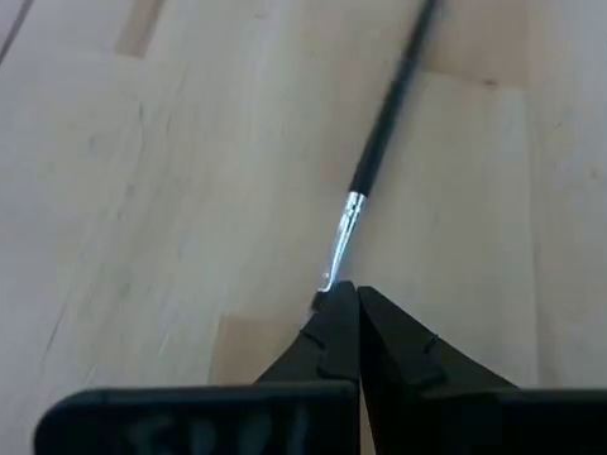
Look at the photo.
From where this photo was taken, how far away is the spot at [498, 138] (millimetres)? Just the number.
141

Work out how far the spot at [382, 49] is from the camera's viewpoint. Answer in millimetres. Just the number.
154

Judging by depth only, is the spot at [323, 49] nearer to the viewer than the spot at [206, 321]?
No

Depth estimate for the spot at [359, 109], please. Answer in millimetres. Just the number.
143

